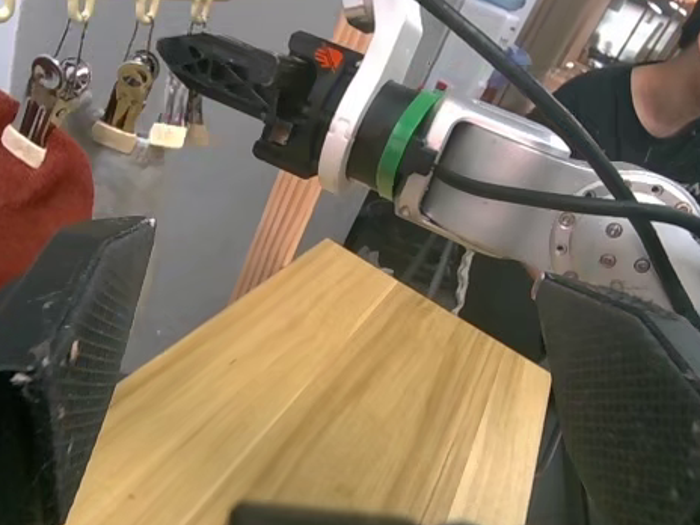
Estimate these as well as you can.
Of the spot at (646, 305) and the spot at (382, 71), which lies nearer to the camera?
spot at (646, 305)
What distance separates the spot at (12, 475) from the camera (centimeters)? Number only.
6.3
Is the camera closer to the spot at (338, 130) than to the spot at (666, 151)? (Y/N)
Y.
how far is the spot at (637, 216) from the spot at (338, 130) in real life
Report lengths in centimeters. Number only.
11.7
